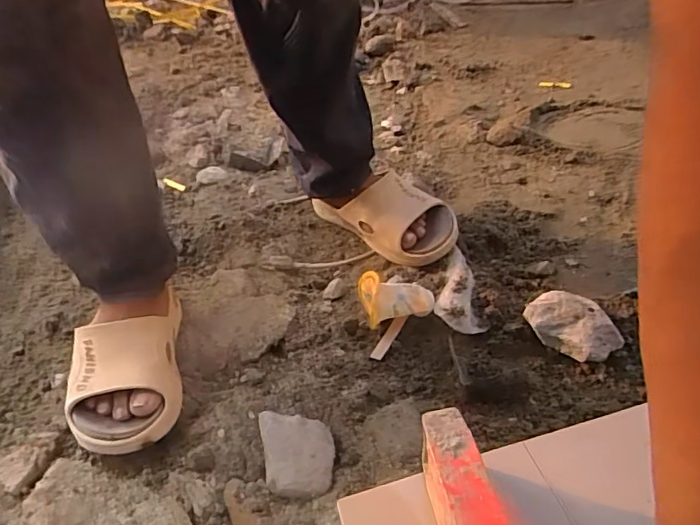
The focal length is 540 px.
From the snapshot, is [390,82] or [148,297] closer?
[148,297]

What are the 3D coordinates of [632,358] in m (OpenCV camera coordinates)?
(0.313, 0.108, 0.575)

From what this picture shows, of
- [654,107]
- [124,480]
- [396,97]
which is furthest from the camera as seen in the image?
[396,97]

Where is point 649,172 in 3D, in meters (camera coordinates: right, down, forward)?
(0.104, -0.030, 0.188)

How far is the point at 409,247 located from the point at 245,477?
13.94 inches

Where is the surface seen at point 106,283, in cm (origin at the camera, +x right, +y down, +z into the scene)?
(-25.0, 2.5, 56.4)

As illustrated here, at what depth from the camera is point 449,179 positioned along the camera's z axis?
2.839 feet

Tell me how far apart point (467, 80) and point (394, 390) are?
2.627 feet

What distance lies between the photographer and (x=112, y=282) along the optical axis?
0.566 m

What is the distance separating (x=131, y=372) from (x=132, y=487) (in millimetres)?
112

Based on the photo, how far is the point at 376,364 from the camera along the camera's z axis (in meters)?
0.603

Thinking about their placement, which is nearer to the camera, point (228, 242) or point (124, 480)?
point (124, 480)

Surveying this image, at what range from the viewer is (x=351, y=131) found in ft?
2.317

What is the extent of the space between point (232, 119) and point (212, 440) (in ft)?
2.672

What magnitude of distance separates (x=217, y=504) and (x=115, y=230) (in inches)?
11.15

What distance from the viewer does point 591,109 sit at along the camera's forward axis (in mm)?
995

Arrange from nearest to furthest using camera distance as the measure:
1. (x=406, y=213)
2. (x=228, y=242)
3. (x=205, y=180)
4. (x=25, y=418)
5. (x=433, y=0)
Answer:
(x=25, y=418), (x=406, y=213), (x=228, y=242), (x=205, y=180), (x=433, y=0)

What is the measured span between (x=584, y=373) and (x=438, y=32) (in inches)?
43.18

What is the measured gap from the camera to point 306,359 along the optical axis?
62.7 cm

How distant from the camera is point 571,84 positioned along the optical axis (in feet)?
3.620

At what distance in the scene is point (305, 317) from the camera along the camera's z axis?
0.674 m

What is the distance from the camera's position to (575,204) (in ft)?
2.598

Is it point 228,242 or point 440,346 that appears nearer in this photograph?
point 440,346
